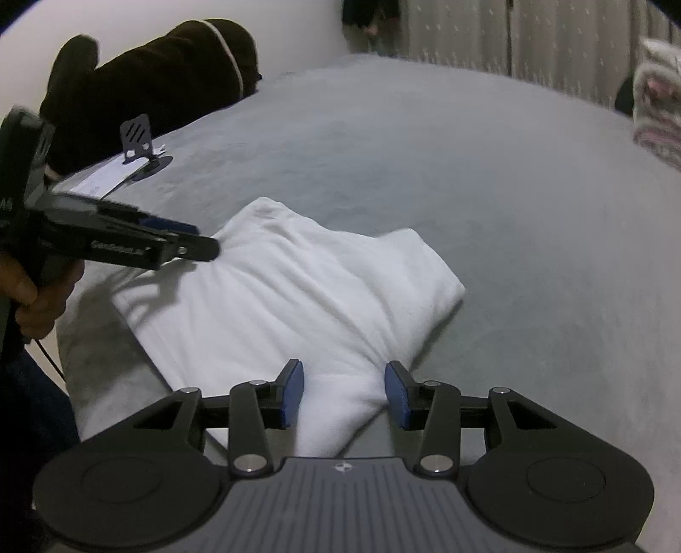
- If you measured straight from the surface at (384, 35) to the paper sheet near (102, 179) with a ruler, what would you get? Tell me briefly.
- approx 265.1 cm
- Estimate the camera's range to the dark cushion near (162, 77). Tell me briefly.
- Approximately 58.6 cm.
- I'm wondering how far the small black stand near (138, 141) is from the garment near (298, 298). Tell me briefly.
- It comes to 48.4 cm.
- How far does the paper sheet near (102, 179) lie from the point of view of this shot? Tell me briefly.
- Somewhere near 47.9 cm.
- What depth would a depth sensor at the camera report for the small black stand near (138, 141)? Tell me briefly.
- Around 41.2 cm.
- Compute the depth of the surface at (179, 373) in camera coordinates. Tell me briefly.
- Roughly 15.0 cm from the viewpoint.
- Farther one, the surface at (384, 35) or the garment near (298, 298)? Tell me briefly.
- My answer is the surface at (384, 35).
